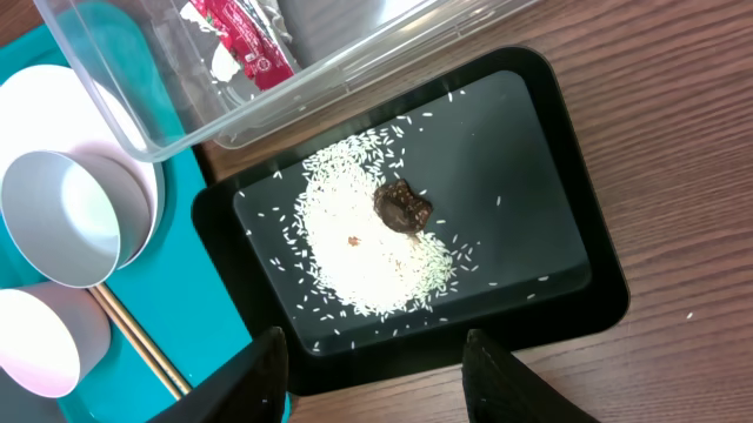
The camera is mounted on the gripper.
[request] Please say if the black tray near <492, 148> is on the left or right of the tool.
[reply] right
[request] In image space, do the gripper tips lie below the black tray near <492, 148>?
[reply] yes
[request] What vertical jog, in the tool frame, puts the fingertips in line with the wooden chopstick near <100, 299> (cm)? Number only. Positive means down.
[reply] 17.3
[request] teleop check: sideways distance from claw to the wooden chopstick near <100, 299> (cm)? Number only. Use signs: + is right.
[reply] -28.2
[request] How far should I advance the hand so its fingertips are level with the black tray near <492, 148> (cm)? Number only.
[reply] 18.7
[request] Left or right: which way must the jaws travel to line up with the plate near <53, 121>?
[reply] left
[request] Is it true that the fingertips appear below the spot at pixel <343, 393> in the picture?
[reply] no
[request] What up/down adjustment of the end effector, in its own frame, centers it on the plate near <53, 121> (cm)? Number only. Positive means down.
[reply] -0.1
